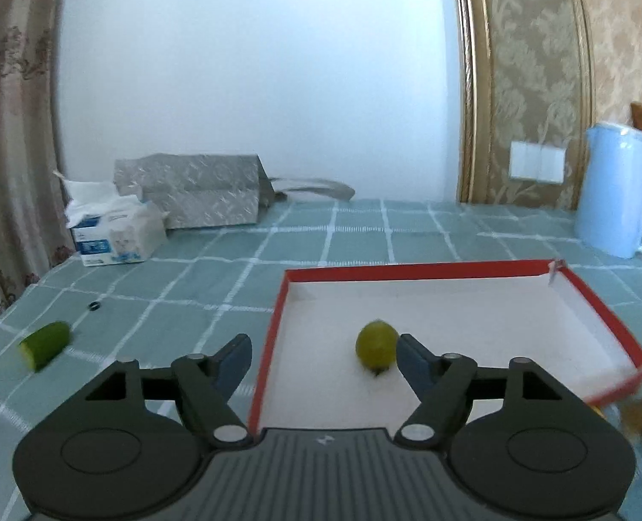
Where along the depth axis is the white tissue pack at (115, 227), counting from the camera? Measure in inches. 15.4 inches.
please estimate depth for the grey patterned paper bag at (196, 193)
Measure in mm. 511 millimeters.
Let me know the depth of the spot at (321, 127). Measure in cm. 72.9 centimeters.
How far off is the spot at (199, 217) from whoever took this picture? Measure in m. 0.510 meters.
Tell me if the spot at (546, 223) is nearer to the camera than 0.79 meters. Yes.
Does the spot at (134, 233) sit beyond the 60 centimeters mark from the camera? No.
